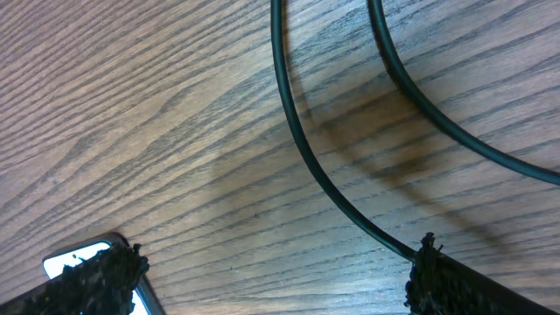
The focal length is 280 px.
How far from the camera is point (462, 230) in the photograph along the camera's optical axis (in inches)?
4.93

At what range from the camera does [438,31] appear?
109 mm

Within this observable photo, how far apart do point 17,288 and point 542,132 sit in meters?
0.352

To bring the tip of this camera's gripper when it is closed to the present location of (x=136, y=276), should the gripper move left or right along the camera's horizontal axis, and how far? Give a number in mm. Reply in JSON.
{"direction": "left", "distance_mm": 46}

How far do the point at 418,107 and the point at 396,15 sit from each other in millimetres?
37

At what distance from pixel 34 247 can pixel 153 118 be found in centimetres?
15.3

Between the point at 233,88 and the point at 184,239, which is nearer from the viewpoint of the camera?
the point at 233,88

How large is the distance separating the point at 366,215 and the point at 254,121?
0.070m

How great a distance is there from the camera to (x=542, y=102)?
4.17 inches

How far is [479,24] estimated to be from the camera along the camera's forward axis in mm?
105

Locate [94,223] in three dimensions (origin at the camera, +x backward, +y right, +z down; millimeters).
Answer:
(-185, -121, 44)

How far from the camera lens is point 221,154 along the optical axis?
147mm

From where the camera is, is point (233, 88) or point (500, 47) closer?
point (500, 47)

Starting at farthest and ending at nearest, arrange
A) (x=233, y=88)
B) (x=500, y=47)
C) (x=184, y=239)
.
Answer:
(x=184, y=239) → (x=233, y=88) → (x=500, y=47)

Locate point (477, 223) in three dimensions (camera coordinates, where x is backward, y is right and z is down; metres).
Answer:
(-0.123, 0.087, 0.029)

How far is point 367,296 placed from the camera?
0.477 ft

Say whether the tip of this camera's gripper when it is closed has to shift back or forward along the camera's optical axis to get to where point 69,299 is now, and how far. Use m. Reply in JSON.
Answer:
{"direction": "back", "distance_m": 0.032}

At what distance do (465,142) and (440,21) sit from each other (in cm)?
4.8

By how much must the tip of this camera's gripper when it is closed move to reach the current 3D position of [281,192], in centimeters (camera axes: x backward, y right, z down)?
(-4.9, 0.2, -1.7)

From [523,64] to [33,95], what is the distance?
0.250 m

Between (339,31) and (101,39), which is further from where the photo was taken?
(101,39)

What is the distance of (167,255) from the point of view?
17.5 centimetres

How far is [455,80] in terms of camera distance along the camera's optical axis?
0.111 metres

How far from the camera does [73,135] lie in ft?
0.561

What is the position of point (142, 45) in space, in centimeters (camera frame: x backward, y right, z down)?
(-14.4, -6.9, -5.7)

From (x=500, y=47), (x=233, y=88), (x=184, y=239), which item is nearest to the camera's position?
(x=500, y=47)

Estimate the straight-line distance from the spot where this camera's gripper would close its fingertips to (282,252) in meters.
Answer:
0.060
